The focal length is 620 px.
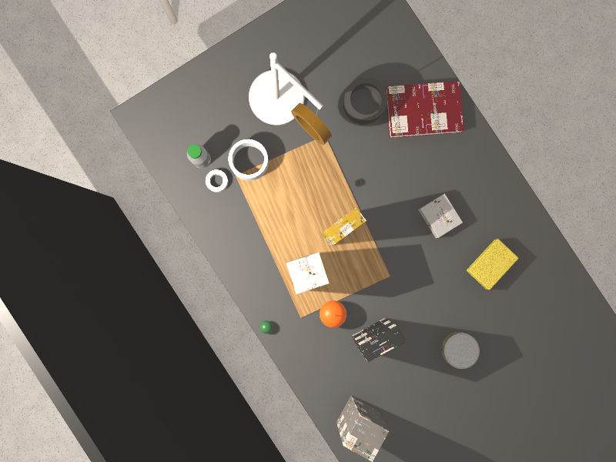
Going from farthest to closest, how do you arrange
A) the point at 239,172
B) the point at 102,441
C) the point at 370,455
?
the point at 239,172 > the point at 370,455 > the point at 102,441

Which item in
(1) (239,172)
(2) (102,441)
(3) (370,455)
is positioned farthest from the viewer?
(1) (239,172)

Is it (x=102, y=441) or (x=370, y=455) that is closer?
(x=102, y=441)

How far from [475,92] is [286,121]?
114.6 cm

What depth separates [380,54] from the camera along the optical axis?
1.53 metres

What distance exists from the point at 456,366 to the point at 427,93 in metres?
0.66

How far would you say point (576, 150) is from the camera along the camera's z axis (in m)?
2.38

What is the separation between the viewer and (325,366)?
149.7 cm

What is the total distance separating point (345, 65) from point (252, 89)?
0.24 metres

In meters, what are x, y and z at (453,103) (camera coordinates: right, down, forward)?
(0.354, -0.311, 1.510)

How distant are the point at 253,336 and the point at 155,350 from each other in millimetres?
727

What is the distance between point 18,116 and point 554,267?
1.94m

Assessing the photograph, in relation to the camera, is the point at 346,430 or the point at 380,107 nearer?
the point at 346,430

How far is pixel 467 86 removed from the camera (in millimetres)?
2375

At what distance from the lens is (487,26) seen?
238.8cm

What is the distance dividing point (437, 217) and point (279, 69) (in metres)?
0.53

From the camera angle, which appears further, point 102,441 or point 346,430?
point 346,430

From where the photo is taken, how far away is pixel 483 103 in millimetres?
2375

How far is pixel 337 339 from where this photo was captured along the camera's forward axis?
1500 mm

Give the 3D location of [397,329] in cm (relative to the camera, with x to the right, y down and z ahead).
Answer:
(19.2, 21.0, 132.5)

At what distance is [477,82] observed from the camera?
2377 millimetres

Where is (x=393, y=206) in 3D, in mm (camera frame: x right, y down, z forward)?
(211, -60, 1518)

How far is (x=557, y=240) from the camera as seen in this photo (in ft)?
5.01
